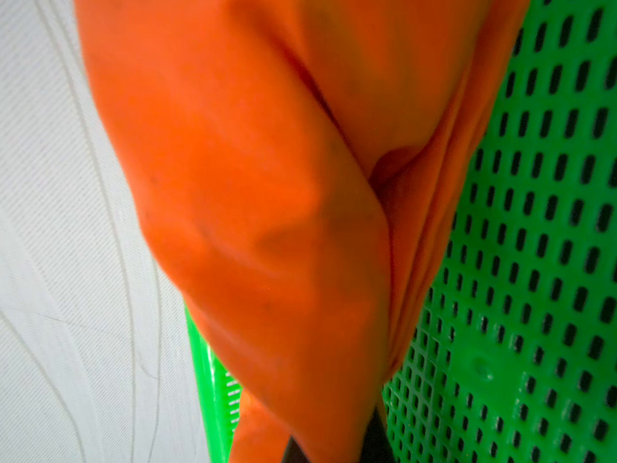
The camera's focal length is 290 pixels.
The range from the camera to the spot at (485,329) is 10 cm.
The spot at (580,41) has a depth from the camera of 7 cm.
The distance between the lens and the spot at (524,184) is 8 cm.
From the lens, the spot at (98,360) is about 26 cm away.
Measured in 3D, the distance from the spot at (485,329) to the spot at (580,444) is 4 cm.
Judging by eye, the spot at (580,444) is 8 cm from the camera.
